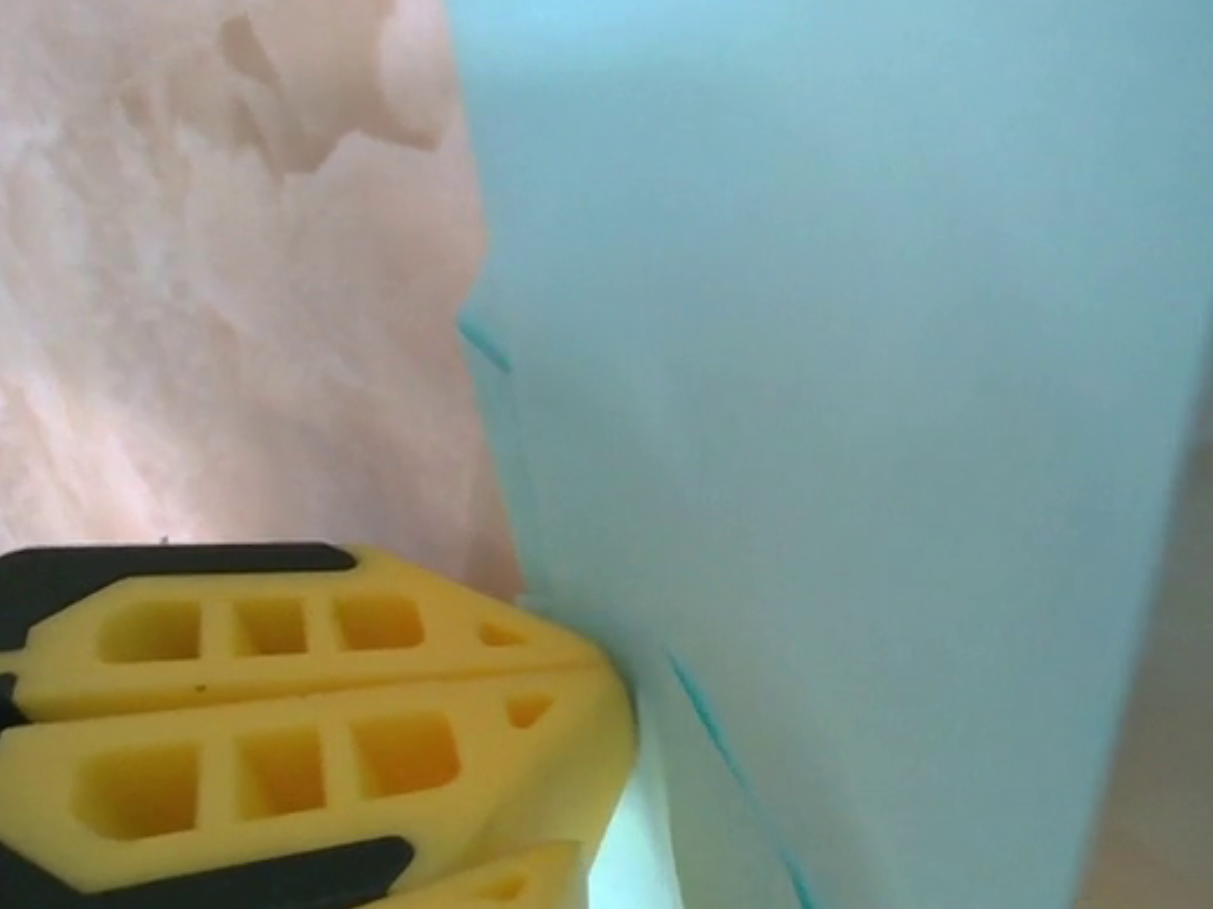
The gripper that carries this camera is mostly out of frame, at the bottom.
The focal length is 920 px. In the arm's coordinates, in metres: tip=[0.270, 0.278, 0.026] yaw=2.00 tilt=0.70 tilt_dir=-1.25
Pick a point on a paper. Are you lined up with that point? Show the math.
Paper: pixel (898, 386)
Where the gripper would land if lowered vertically: (749, 814)
Offset right in the picture: about 0.013 m
Offset up in the picture: about 0.051 m
Picture right, in the arm's axes = (cos(yaw), sin(yaw)) = (cos(2.00), sin(2.00)) = (-0.416, 0.909)
Picture up, in the arm's axes = (-sin(yaw), cos(yaw)) = (-0.909, -0.416)
Move = offset right * picture right + offset up * picture up = 0.013 * (-0.416, 0.909) + 0.051 * (-0.909, -0.416) = (-0.052, -0.009) m
Target = tip + move = (0.270, 0.278) + (-0.052, -0.009) = (0.218, 0.269) m
Distance to move = sqrt((-0.052)^2 + (-0.009)^2) = 0.053 m
Lined up (within 0.02 m)? 0.053 >= 0.02, so no
